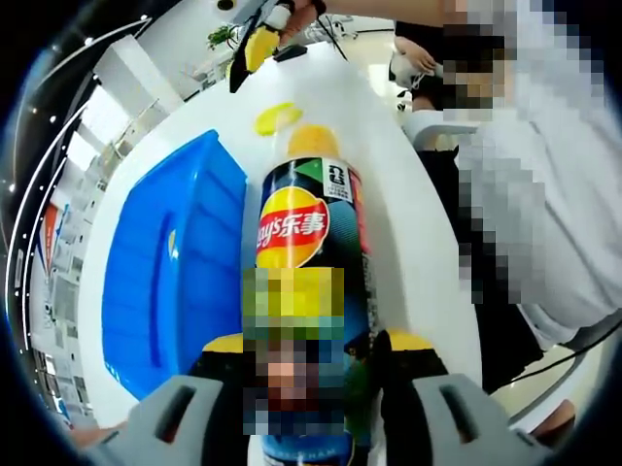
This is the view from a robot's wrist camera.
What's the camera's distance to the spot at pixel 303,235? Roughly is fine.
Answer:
It's roughly 9 centimeters from the lens.
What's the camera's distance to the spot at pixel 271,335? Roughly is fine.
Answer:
It's roughly 7 centimeters from the lens.
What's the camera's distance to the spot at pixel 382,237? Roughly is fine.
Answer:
It's roughly 15 centimeters from the lens.
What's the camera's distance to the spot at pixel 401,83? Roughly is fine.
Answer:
It's roughly 64 centimeters from the lens.
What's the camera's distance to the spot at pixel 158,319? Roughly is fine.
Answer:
It's roughly 17 centimeters from the lens.
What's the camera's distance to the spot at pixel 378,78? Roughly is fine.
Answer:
It's roughly 150 centimeters from the lens.
